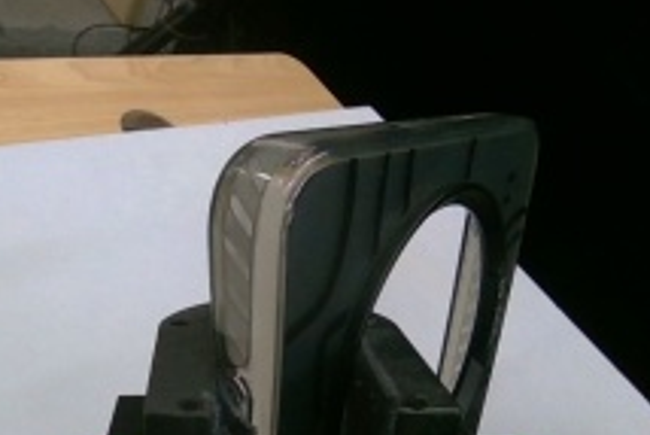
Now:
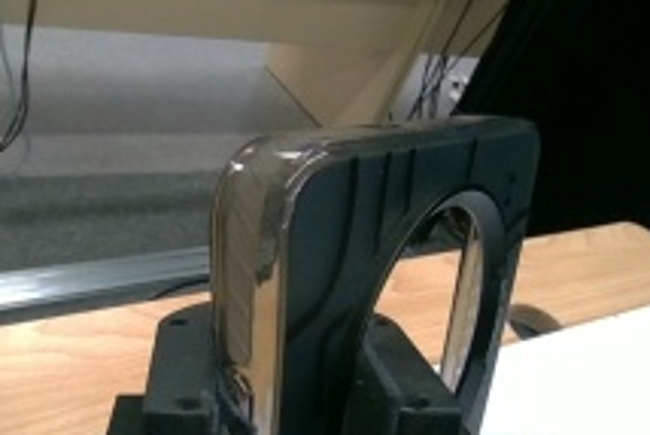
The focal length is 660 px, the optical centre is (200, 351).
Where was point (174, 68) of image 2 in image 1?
out of view
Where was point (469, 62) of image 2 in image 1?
out of view
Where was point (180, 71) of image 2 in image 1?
out of view
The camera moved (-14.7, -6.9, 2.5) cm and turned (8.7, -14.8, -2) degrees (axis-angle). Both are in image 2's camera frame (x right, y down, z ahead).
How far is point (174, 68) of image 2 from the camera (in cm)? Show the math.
Match in image 1: out of view, so can't triangulate
Depth by eye ~ 205.9 cm
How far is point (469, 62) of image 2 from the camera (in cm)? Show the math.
Match in image 1: out of view, so can't triangulate
Depth by eye ~ 182.9 cm
